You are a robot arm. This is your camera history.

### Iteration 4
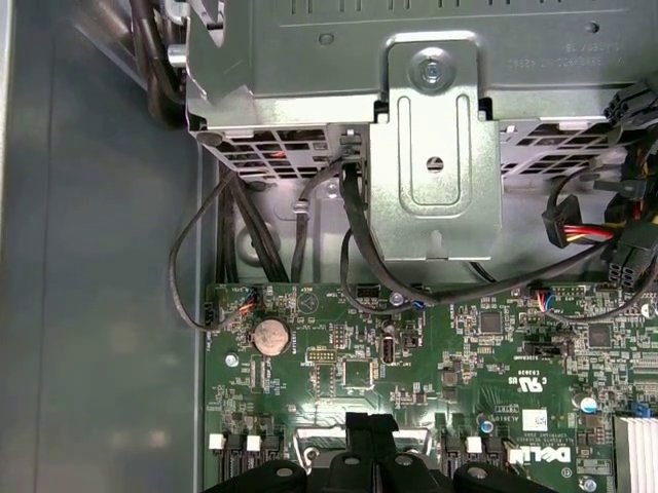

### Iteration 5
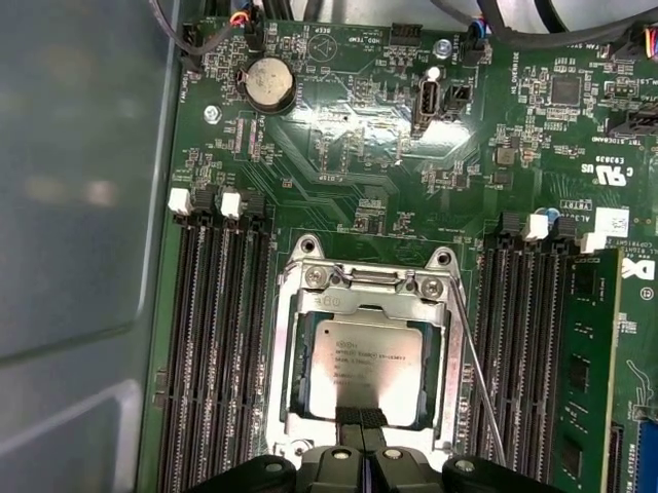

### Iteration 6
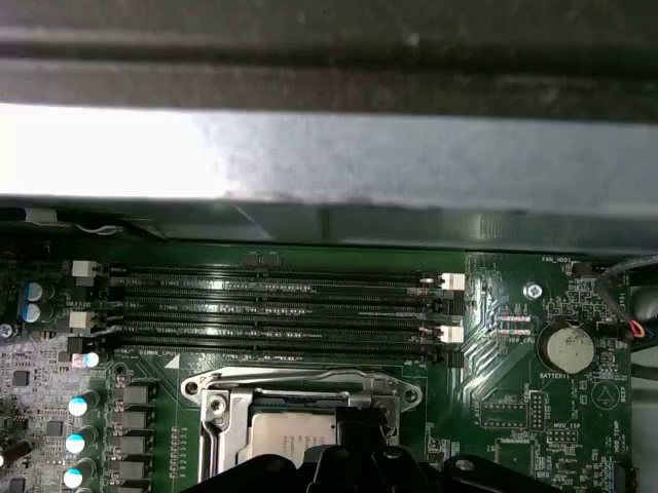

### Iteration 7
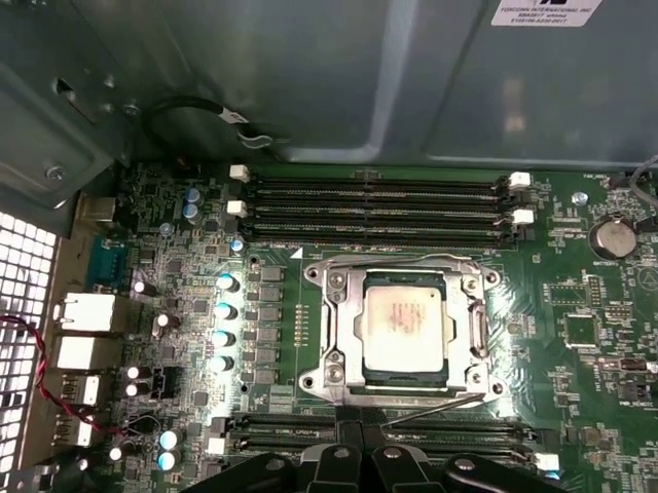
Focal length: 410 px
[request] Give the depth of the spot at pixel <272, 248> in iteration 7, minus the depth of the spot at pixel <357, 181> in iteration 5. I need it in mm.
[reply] 51
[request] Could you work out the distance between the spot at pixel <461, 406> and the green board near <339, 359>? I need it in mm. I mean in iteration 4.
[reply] 71
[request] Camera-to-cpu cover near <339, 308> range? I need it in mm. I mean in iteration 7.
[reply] 206
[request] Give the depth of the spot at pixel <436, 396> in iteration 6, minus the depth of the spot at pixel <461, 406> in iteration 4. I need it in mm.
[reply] -49
